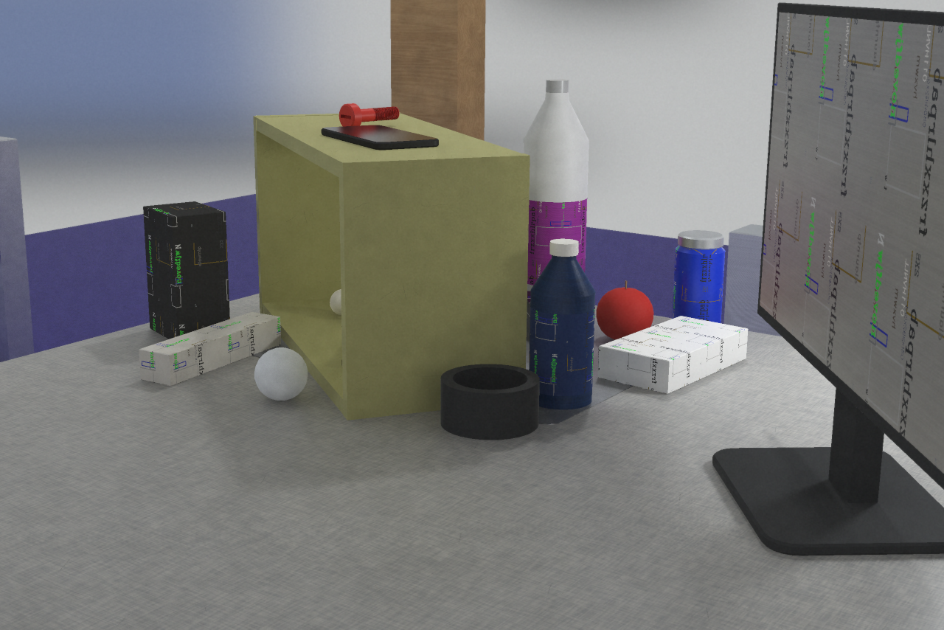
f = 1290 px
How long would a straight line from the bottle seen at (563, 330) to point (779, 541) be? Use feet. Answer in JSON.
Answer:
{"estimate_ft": 1.3}
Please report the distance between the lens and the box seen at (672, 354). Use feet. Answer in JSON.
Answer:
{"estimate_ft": 4.7}
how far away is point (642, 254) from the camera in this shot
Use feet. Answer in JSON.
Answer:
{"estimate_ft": 19.9}
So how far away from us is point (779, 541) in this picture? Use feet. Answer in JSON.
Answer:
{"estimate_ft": 3.4}
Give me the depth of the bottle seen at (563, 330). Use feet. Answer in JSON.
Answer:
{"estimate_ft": 4.4}
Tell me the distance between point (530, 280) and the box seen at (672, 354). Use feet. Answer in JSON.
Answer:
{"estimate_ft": 1.2}
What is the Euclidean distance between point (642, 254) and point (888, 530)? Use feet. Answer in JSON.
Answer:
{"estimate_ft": 16.6}
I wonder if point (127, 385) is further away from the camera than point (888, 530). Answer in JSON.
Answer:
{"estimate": true}
